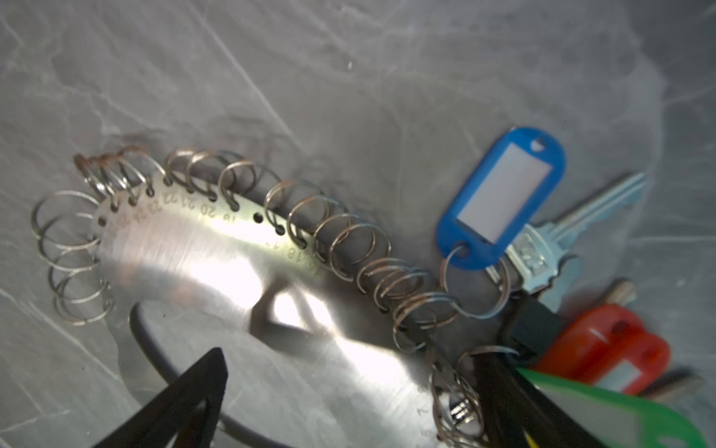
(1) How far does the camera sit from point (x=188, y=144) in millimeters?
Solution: About 100 millimetres.
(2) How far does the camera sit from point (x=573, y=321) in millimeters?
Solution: About 89 millimetres.
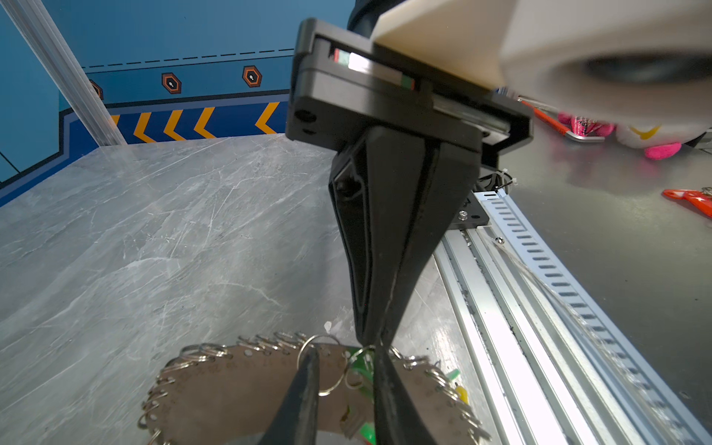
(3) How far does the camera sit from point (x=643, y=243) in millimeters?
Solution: About 287 millimetres.
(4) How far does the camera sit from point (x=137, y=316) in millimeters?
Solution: About 256 millimetres.
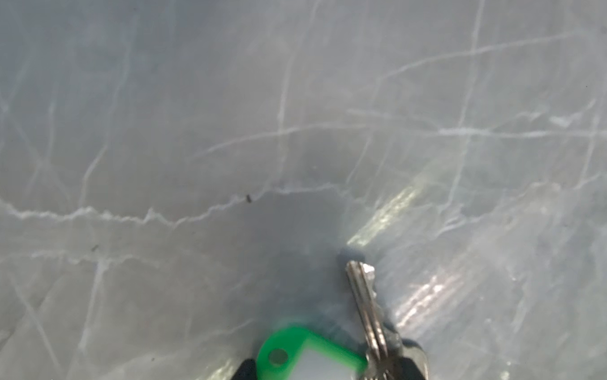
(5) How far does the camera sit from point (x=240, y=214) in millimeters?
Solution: About 92 millimetres.
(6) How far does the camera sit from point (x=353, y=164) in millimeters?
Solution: About 88 millimetres.
